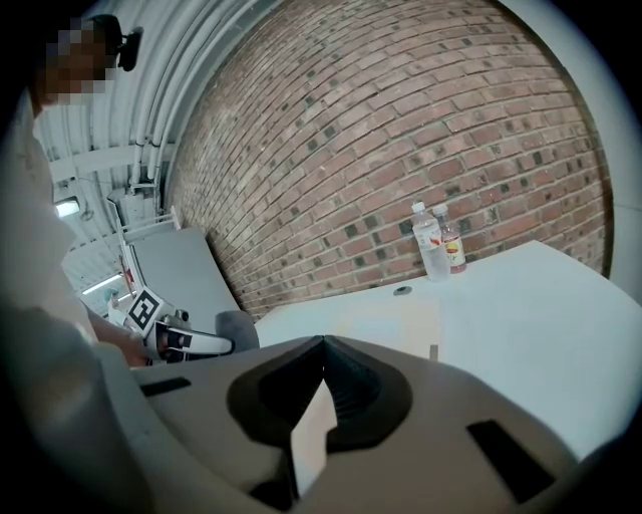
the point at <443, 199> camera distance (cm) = 36.7
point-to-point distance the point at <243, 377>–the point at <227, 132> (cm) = 112.8
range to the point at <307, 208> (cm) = 58.9
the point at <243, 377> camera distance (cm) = 5.0
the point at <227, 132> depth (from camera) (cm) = 64.2
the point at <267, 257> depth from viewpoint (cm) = 79.3
